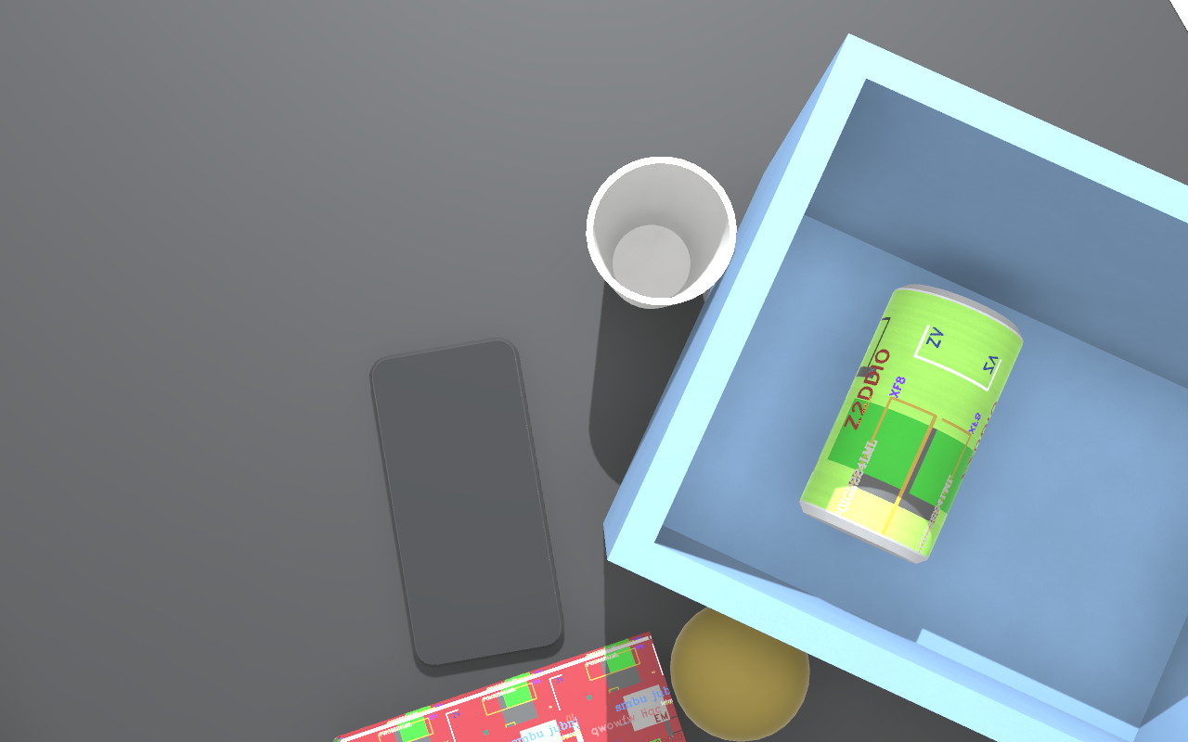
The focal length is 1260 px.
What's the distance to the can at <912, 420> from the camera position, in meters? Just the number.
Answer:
0.581
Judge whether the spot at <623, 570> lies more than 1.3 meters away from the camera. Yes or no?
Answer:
no
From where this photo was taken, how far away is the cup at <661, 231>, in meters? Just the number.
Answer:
0.652
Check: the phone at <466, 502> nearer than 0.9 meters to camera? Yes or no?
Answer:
yes
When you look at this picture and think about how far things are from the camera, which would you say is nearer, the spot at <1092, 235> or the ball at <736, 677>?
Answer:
spot at <1092, 235>
